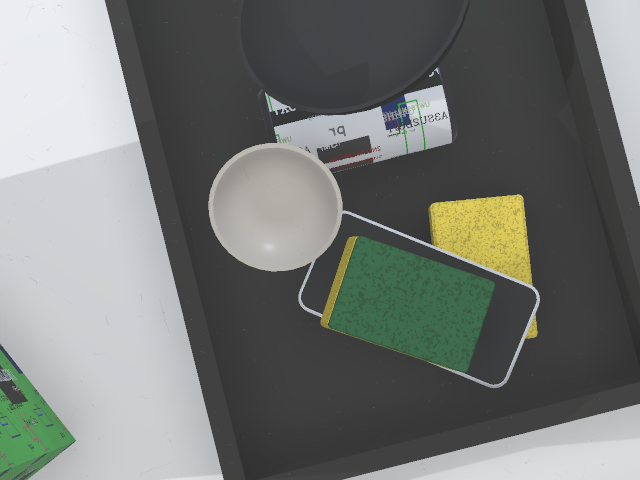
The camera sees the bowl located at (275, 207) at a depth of 109.2 centimeters.
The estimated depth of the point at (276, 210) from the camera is 109.2 centimeters.
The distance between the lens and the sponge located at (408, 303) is 105.4 centimeters.
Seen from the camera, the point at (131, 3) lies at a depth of 112.7 centimeters.
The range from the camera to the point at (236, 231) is 108.8 centimeters.
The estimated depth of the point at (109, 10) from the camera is 107.6 centimeters.
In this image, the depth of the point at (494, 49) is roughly 114.8 centimeters.
